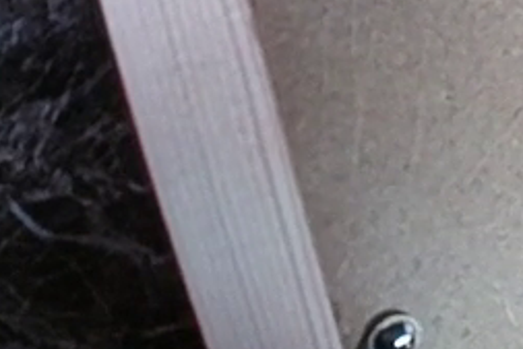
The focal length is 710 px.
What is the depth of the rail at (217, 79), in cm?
8.1
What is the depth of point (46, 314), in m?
0.090
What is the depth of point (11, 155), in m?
0.088
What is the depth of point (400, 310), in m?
0.099
